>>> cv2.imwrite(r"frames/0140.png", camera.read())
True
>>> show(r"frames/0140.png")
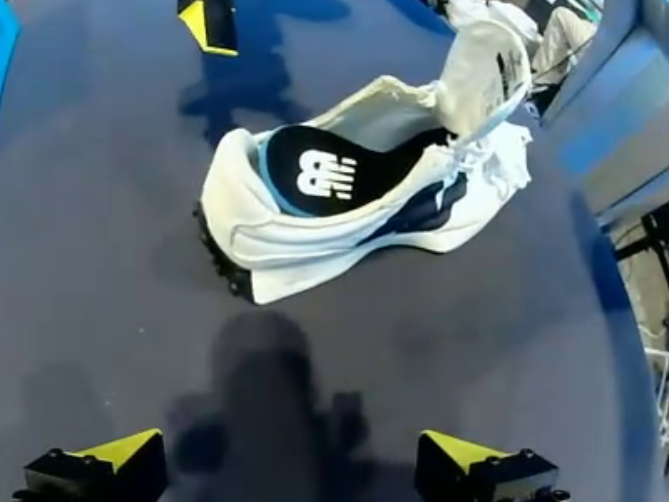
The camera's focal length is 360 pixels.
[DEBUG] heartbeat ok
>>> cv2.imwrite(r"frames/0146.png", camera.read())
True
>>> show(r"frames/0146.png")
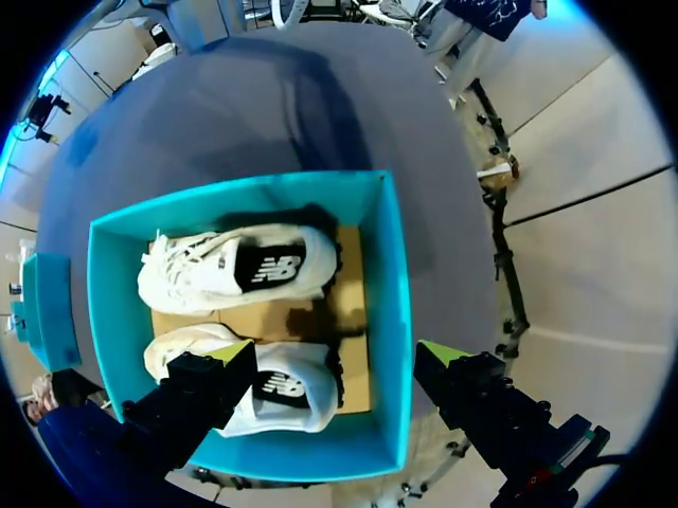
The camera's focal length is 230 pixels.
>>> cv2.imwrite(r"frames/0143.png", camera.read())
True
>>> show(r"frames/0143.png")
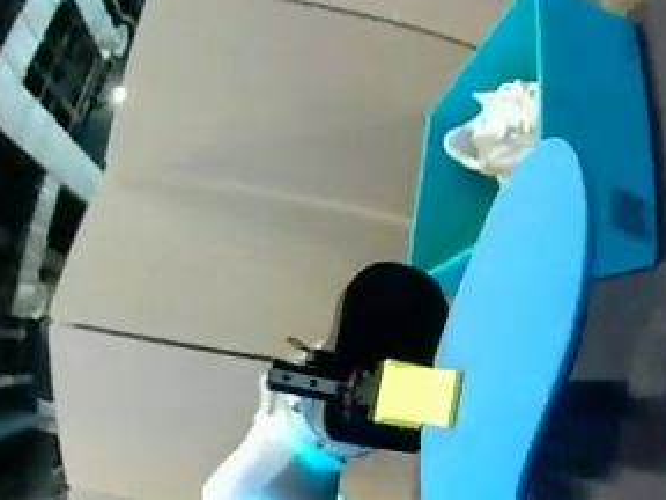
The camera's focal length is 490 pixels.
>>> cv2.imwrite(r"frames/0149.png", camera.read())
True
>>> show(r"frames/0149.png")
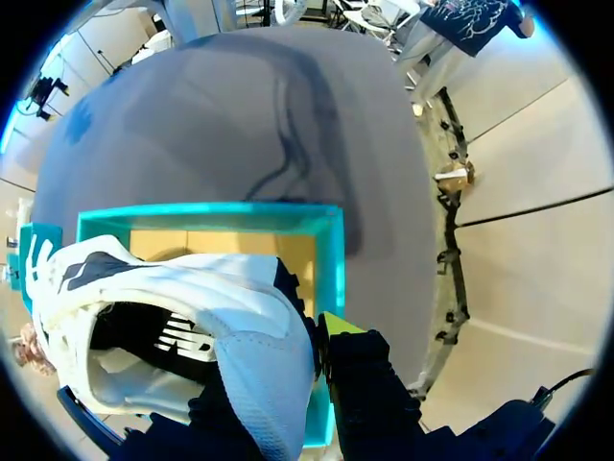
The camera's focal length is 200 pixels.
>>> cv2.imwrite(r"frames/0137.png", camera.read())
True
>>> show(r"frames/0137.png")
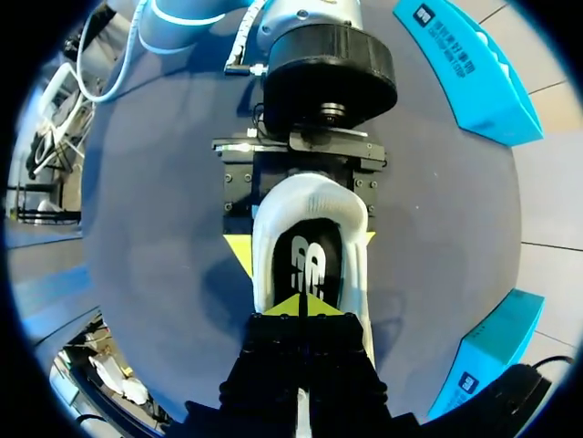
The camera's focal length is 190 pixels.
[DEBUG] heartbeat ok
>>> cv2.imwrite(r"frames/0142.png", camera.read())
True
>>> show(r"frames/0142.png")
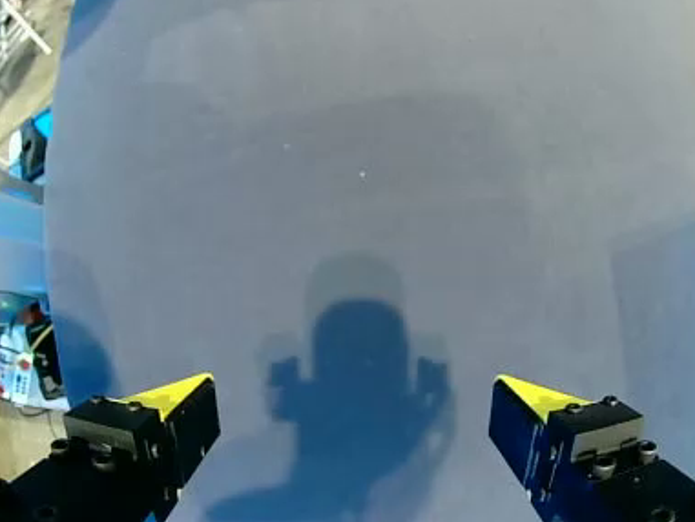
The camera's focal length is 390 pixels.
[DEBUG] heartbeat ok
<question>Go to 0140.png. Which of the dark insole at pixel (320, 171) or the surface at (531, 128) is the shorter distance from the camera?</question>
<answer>the dark insole at pixel (320, 171)</answer>
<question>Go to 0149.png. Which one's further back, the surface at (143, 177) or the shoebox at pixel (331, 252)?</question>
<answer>the surface at (143, 177)</answer>
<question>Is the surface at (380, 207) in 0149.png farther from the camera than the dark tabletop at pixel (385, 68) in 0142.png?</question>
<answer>yes</answer>
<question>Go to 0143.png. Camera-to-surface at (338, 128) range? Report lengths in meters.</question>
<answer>1.900 m</answer>
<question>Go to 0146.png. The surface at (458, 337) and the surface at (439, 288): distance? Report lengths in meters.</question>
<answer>0.091 m</answer>
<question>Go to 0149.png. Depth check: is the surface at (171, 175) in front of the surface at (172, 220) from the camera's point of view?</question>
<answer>no</answer>
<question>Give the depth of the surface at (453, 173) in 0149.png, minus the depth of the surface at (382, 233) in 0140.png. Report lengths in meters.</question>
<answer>0.796 m</answer>
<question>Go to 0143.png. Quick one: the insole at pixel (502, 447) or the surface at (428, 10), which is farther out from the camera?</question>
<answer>the surface at (428, 10)</answer>
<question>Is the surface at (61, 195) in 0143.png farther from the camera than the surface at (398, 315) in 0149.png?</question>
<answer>yes</answer>
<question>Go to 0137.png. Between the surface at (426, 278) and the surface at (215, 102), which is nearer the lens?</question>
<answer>the surface at (215, 102)</answer>
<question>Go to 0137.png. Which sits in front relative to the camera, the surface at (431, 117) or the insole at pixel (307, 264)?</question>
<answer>the insole at pixel (307, 264)</answer>
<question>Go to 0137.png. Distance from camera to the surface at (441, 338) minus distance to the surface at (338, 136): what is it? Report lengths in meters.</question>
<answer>0.105 m</answer>
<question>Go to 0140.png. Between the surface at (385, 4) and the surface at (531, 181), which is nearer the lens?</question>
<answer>the surface at (531, 181)</answer>
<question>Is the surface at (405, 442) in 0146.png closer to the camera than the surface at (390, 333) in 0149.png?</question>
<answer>yes</answer>
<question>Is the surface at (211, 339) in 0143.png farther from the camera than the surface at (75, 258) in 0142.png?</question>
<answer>yes</answer>
